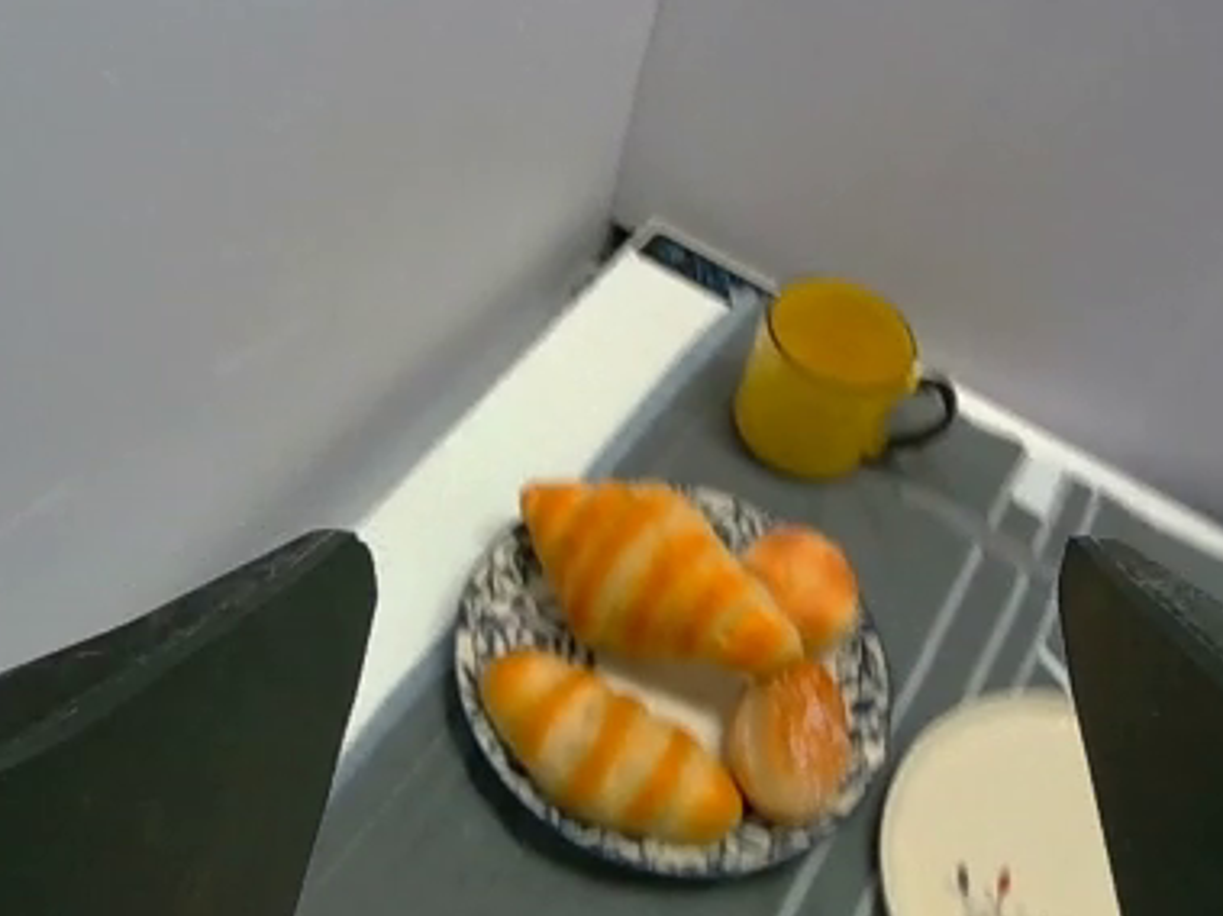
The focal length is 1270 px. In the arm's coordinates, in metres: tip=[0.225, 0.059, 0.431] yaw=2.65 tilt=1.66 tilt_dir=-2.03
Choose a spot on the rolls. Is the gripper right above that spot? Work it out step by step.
Rolls: pixel (605, 740)
Where the gripper would land: below the picture
Error right in the picture ≈ 0.052 m
Error up in the picture ≈ 0.192 m
Picture right, in the arm's axes = (cos(yaw), sin(yaw)) = (cos(2.65), sin(2.65)) = (-0.882, 0.472)
Picture up, in the arm's axes = (-sin(yaw), cos(yaw)) = (-0.472, -0.882)
Move = error right * picture right + error up * picture up = 0.052 * (-0.882, 0.472) + 0.192 * (-0.472, -0.882) = (-0.136, -0.145) m
Goal = tip + move = (0.225, 0.059) + (-0.136, -0.145) = (0.089, -0.086) m
Distance to move = sqrt((-0.136)^2 + (-0.145)^2) = 0.199 m
Lined up (within 0.02 m)? 0.199 >= 0.02, so no
